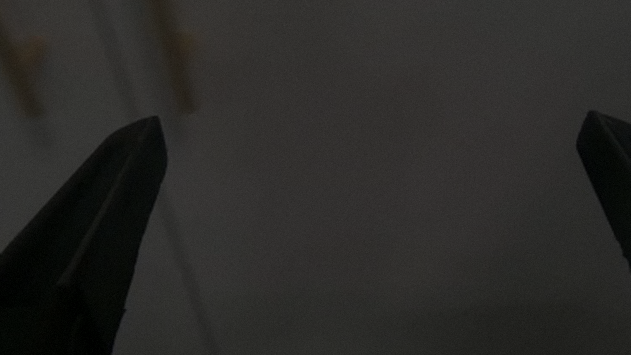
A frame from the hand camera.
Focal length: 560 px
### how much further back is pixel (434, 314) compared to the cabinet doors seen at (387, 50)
around 18.6 cm

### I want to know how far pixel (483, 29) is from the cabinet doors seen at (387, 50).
around 4.5 cm

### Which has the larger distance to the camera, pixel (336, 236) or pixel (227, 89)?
pixel (336, 236)

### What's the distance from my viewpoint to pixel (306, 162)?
around 31.4 cm

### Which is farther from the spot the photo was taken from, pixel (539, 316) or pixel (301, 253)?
pixel (539, 316)

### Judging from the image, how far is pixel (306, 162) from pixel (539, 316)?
around 26.9 cm

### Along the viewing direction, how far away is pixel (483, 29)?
around 25.3 cm

